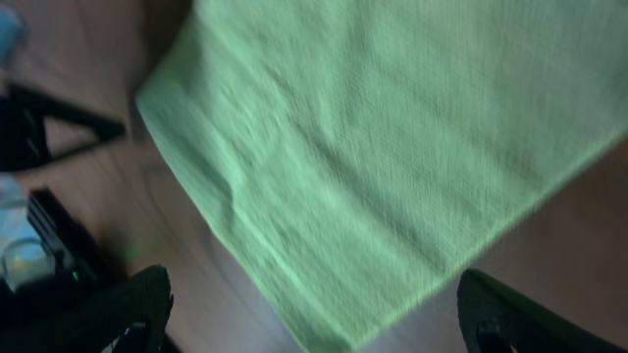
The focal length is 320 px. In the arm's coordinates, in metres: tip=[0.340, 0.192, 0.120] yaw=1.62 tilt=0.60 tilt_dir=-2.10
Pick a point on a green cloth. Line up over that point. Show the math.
Green cloth: at (371, 126)
Spot straight below the gripper: (412, 208)
Error right in the image: about -0.029 m
Error up in the image: about 0.054 m
Image right, in the arm's axes = (cos(yaw), sin(yaw)) = (cos(1.62), sin(1.62)) = (-0.049, 0.999)
Image up, in the arm's axes = (-sin(yaw), cos(yaw)) = (-0.999, -0.049)
Move = error right * image right + error up * image up = -0.029 * (-0.049, 0.999) + 0.054 * (-0.999, -0.049) = (-0.053, -0.032) m
Target = tip + move = (0.340, 0.192) + (-0.053, -0.032) = (0.287, 0.160) m
Distance to move = sqrt((-0.053)^2 + (-0.032)^2) = 0.062 m
Lined up before the move (within 0.02 m)? 0.062 >= 0.02, so no
